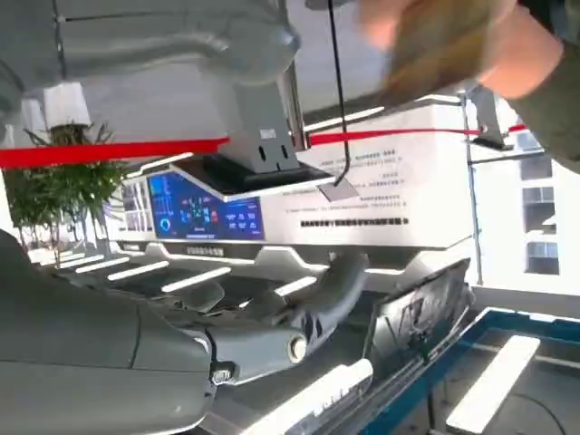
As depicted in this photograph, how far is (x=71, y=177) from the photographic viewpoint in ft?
8.53

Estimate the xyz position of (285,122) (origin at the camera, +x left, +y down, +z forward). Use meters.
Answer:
(0.017, -0.321, 1.338)

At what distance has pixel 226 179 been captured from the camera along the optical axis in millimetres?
1181

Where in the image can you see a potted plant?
(64, 186)

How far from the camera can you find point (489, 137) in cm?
309.0

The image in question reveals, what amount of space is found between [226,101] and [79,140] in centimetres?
178.6

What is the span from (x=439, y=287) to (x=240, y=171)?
2.42 metres

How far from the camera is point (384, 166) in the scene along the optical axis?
5200 mm

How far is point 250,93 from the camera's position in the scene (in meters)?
1.24

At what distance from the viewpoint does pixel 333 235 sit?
5.75m

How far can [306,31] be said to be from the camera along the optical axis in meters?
2.72

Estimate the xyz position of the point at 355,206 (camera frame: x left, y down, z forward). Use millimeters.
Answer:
(-891, -155, 5540)

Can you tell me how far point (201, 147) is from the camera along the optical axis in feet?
4.53
